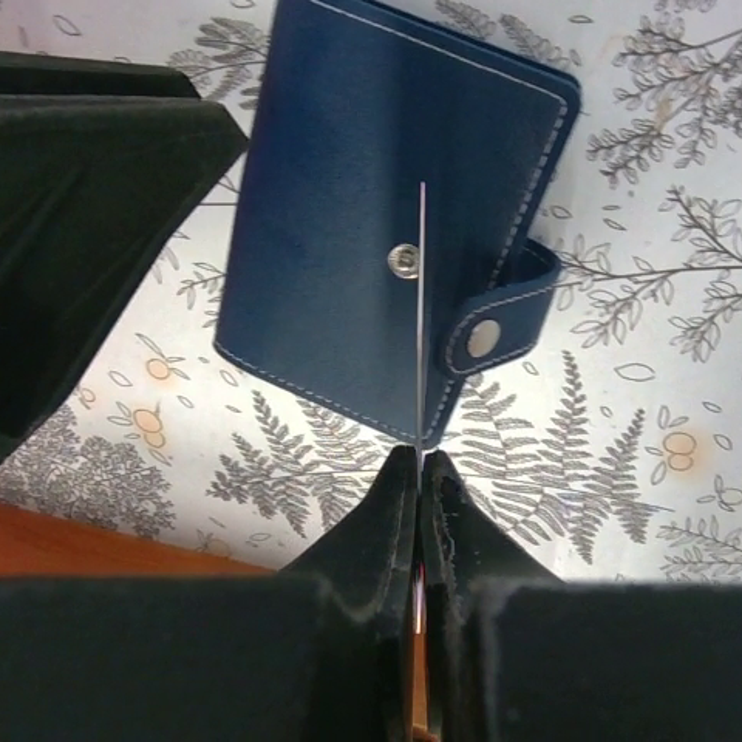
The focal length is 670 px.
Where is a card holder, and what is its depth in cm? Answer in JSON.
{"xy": [402, 107], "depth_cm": 15.3}
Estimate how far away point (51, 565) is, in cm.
25.7
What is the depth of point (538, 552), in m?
0.228
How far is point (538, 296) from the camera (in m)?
0.173
